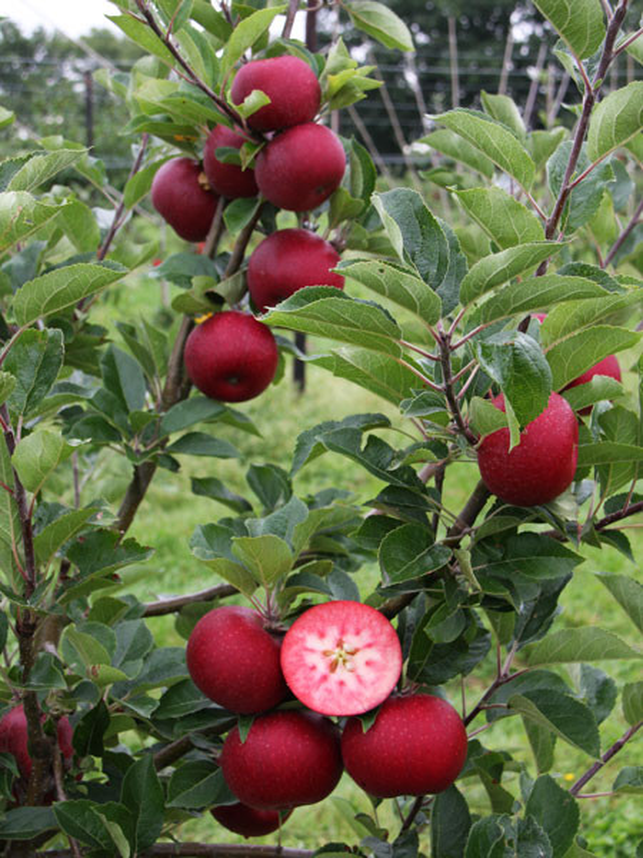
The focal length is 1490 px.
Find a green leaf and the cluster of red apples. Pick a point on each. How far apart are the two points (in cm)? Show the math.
Green leaf: pixel (337, 319), depth ~ 80.8 cm
Cluster of red apples: pixel (277, 180), depth ~ 106.8 cm
Difference in the image plane ~ 12.5 cm
Depth difference = 106.8 - 80.8 = 26.0 cm
Total distance = sqrt(difference in the image plane**2 + depth difference**2) = sqrt(12.5**2 + 26.0**2) = 28.8 cm
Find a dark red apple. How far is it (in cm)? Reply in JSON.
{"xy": [406, 747], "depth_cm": 90.4}
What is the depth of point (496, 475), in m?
0.85
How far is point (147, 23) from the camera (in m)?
1.05
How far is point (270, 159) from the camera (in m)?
1.07
